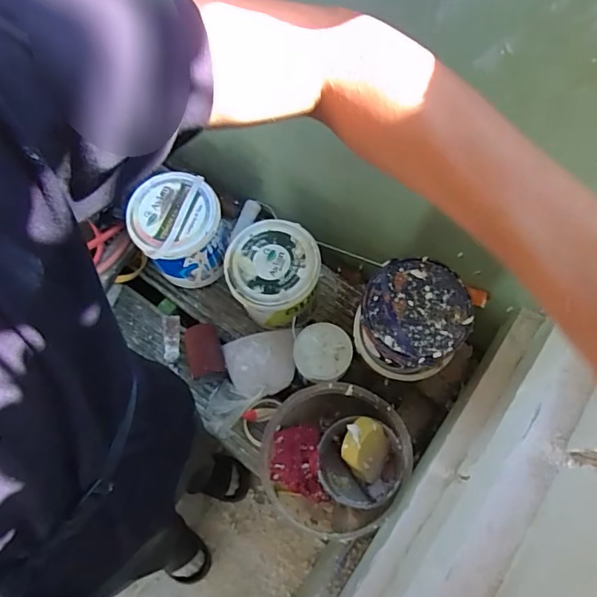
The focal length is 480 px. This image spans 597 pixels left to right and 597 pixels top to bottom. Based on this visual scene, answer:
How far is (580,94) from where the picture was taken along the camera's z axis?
47.0 cm

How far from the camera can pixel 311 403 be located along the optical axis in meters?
0.959

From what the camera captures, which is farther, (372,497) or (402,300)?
(372,497)

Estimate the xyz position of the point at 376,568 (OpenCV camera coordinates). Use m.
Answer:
(0.106, 0.366, 0.656)

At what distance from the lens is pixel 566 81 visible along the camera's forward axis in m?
0.468

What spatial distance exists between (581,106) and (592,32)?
74mm

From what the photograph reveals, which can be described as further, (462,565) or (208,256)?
(208,256)

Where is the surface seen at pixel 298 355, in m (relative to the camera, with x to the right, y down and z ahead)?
(0.000, 0.102, 0.865)

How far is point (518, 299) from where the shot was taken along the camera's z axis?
78.6 centimetres

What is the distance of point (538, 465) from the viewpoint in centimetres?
44.2

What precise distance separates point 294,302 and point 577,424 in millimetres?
501

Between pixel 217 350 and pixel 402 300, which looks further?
pixel 217 350

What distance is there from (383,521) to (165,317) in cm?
60.4

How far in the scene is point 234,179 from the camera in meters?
1.045

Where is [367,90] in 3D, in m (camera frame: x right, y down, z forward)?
(0.040, -0.120, 0.278)

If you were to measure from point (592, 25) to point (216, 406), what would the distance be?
0.809m

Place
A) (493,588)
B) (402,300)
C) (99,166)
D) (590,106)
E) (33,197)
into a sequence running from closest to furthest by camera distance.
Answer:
(33,197) → (99,166) → (493,588) → (590,106) → (402,300)

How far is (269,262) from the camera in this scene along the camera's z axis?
0.885 meters

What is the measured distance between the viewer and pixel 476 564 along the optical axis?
416 millimetres

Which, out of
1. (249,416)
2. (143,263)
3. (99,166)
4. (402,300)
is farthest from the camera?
(143,263)

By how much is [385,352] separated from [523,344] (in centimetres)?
24.3

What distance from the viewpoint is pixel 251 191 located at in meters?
1.053

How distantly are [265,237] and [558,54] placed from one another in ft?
1.808
